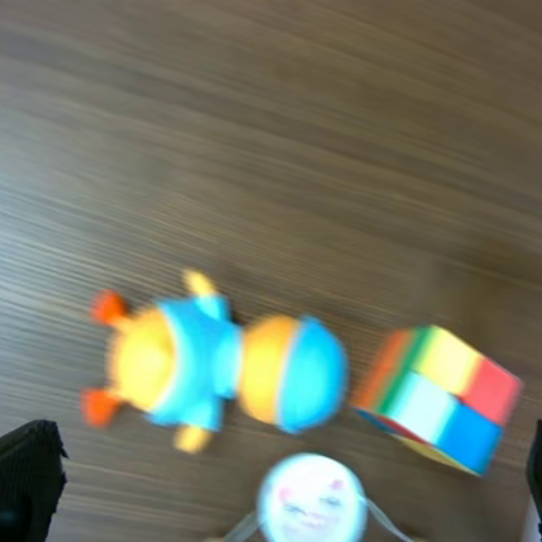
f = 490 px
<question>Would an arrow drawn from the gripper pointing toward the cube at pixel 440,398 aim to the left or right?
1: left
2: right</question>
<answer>2: right</answer>
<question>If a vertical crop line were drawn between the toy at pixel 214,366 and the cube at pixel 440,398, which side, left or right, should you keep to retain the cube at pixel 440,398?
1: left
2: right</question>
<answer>2: right</answer>
